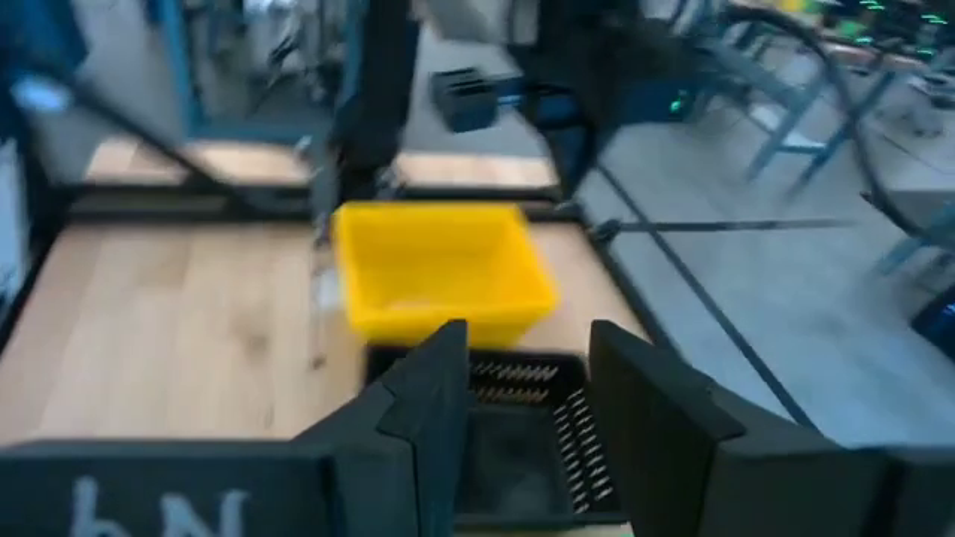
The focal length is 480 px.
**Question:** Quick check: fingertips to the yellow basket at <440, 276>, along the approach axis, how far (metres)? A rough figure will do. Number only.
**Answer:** 0.31

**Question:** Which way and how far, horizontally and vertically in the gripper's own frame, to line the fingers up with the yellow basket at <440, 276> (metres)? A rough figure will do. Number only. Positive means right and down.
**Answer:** [-0.04, 0.11]

